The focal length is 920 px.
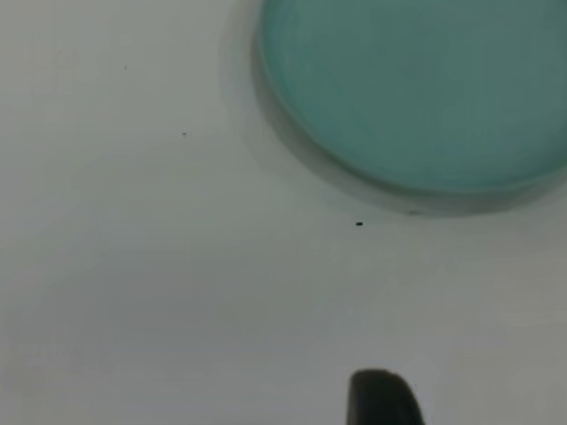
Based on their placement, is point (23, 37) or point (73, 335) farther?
point (23, 37)

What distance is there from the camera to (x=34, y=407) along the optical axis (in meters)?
0.41

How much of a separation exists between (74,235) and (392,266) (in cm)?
15.9

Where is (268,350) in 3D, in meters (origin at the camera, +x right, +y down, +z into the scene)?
(-0.007, 0.065, 0.437)

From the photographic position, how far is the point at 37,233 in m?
0.46

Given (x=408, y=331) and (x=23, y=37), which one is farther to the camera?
(x=23, y=37)

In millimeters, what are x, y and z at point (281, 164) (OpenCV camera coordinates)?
(-1, -25, 486)

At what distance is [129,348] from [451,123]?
209 mm

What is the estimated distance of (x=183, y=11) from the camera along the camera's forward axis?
0.53 meters

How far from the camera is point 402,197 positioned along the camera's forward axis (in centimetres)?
48.2

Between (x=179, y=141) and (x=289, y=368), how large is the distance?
0.14 metres

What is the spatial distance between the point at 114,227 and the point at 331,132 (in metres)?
0.12

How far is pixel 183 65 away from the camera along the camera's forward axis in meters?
0.51

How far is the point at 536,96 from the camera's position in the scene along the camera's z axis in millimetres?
516

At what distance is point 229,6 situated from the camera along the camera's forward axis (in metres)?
0.53

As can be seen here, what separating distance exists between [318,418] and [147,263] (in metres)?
0.11

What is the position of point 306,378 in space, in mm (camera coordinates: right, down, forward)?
(11, 78, 431)

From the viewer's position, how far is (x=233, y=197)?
0.47 metres

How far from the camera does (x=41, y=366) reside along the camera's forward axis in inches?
16.70

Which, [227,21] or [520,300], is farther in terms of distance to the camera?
[227,21]
